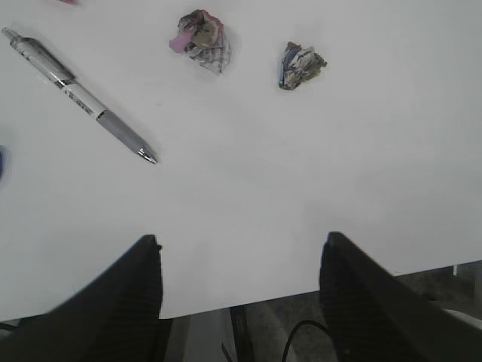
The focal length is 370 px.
<question>Alignment to the paper scraps at <202, 34>, two components please: lateral and vertical. (Unit: inches) Leave out the unit. Count left and up as positive.</question>
<answer>[0.9, 2.0]</answer>
<question>how much further forward from the gripper tips to the paper scraps at <202, 34>
(Unit: inches) Leave out the unit.</question>
<answer>6.9</answer>
